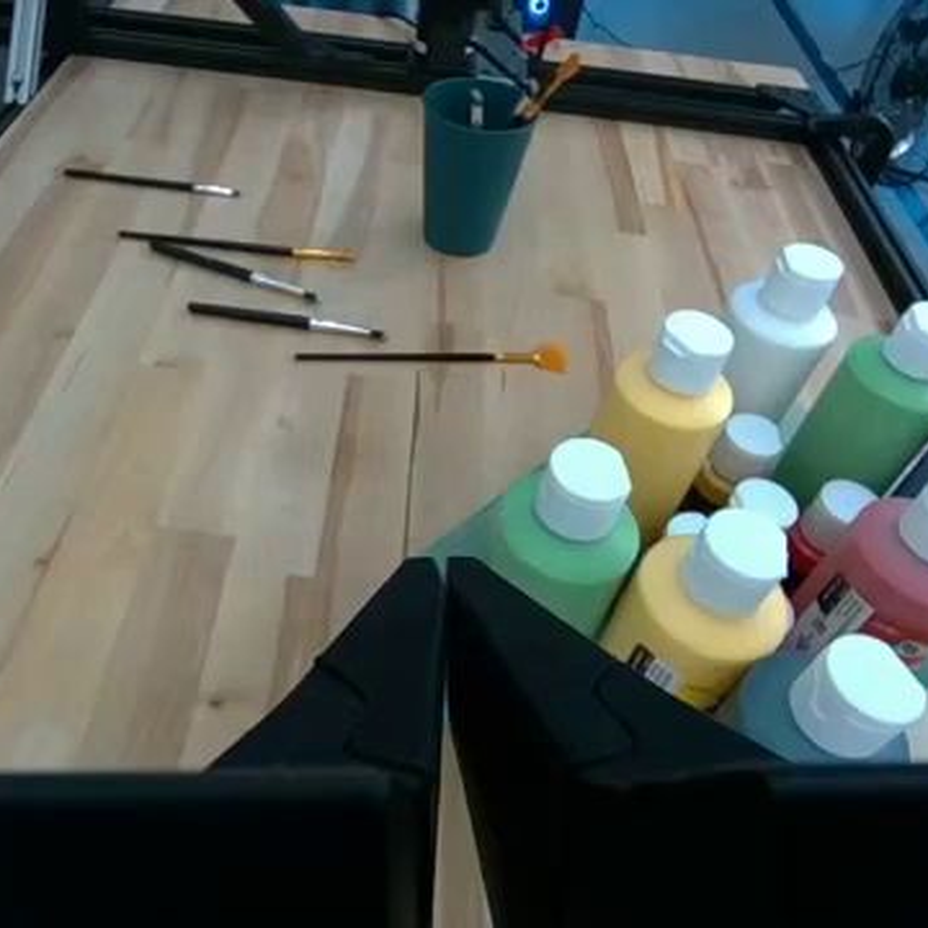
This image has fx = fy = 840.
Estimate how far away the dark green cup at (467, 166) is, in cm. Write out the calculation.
Physical size ≈ 6.4 cm
Edges: (426, 166), (519, 166)
Size in the image = 519 - 426 = 93 px
Distance from the camera = focal length × physical size / size in the image = 840 × 6.4 / 93 = 57.8 cm
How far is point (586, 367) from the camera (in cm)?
55.5
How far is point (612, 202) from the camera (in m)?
0.702
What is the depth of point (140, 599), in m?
0.408
